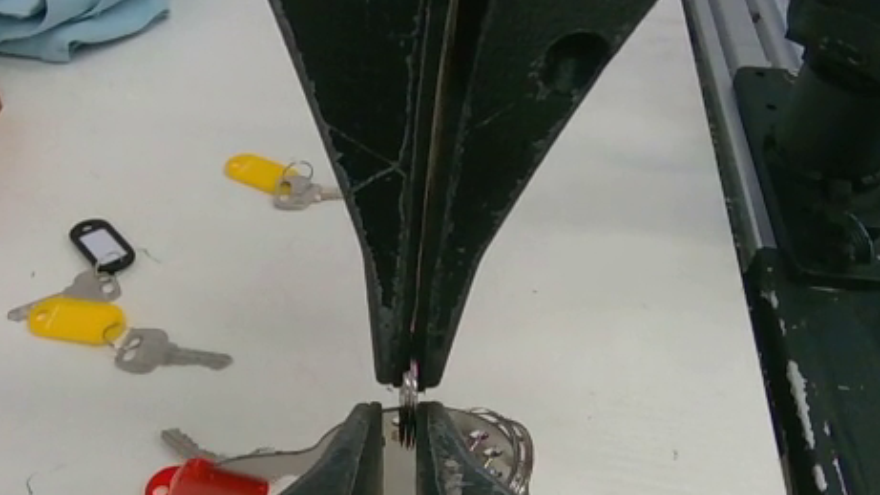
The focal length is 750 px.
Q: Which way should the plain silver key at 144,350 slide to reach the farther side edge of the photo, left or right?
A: right
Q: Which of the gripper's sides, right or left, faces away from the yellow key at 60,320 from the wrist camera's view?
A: right
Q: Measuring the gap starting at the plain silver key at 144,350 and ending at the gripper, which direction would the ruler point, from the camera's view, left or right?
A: right
